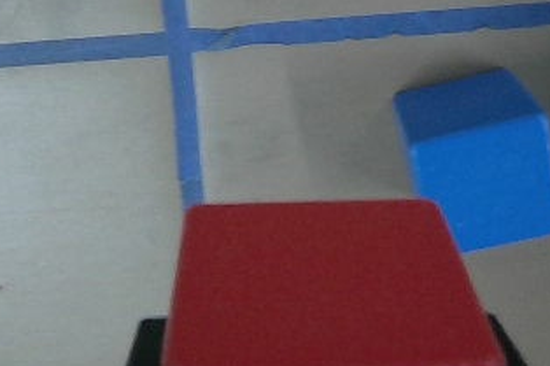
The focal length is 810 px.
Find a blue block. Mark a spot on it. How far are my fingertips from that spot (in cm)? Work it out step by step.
Where the fingertips would meet: pixel (315, 359), depth ≈ 16.0 cm
Blue block: pixel (475, 132), depth ≈ 28.6 cm
Ahead = object depth − fingertip depth = 28.6 − 16.0 = 12.6 cm
Right of the fingertips ≈ 6.5 cm
Down from the fingertips ≈ -3.5 cm
Total distance = √(ahead² + right² + down²) = √(12.6² + 6.5² + (-3.5)²) = 14.6 cm
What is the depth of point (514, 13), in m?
0.323
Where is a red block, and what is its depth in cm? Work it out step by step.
Position in the image: (331, 356)
Edge pixels: (165, 344), (496, 344)
Apparent size = 496 − 165 = 331 px
Real size ≈ 4.9 cm
Distance from the camera = focal length × real size ÷ apparent size = 810 × 4.9 ÷ 331 = 12.0 cm
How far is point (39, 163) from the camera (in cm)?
34.9
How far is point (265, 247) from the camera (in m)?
0.144
